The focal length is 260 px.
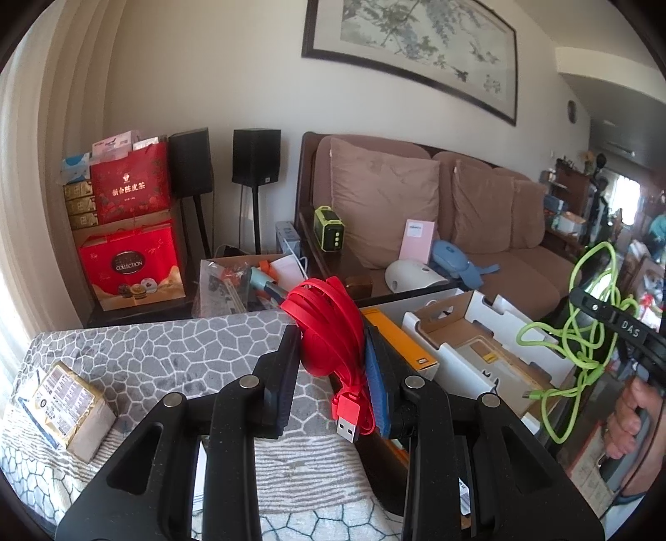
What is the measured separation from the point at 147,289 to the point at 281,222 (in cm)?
69.9

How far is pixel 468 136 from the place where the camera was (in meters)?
1.337

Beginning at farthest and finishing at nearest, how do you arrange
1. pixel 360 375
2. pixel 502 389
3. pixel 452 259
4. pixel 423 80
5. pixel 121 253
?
pixel 423 80 > pixel 452 259 > pixel 121 253 > pixel 502 389 > pixel 360 375

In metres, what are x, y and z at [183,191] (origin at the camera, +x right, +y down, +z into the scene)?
(-0.504, -0.262, 0.748)

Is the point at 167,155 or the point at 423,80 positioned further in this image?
the point at 423,80

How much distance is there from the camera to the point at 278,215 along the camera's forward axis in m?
1.204

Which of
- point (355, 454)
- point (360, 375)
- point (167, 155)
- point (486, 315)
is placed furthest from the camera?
point (167, 155)

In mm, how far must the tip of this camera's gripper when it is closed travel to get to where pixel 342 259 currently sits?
560

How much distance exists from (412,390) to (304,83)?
125.0 cm

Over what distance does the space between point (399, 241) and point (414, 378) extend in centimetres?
95.4

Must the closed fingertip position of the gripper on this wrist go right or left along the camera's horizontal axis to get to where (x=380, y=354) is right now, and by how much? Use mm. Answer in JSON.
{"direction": "right", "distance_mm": 19}

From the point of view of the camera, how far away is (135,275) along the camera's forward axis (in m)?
0.615

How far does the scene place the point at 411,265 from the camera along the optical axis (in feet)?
2.749

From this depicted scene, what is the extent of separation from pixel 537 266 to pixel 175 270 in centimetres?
178.1

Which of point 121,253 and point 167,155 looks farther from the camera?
point 167,155

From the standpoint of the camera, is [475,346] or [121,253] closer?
[475,346]

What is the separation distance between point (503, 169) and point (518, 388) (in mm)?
1678

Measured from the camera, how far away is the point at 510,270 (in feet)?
3.571

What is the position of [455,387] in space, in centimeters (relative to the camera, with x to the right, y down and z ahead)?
(15.7, 15.0, 27.1)

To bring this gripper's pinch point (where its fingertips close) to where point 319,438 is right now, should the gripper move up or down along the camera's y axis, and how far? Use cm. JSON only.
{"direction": "down", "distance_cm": 15.5}

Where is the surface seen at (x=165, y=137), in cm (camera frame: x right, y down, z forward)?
(-53.3, -42.0, 62.1)

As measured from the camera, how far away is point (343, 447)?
23.4 centimetres

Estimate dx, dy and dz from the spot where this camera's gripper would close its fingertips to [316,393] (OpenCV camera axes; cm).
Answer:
(-1.9, 12.4, 16.8)

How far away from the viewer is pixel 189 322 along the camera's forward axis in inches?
15.19

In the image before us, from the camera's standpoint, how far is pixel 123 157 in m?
0.527

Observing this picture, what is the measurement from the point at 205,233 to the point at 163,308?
37.3cm

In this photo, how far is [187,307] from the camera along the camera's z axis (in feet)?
2.297
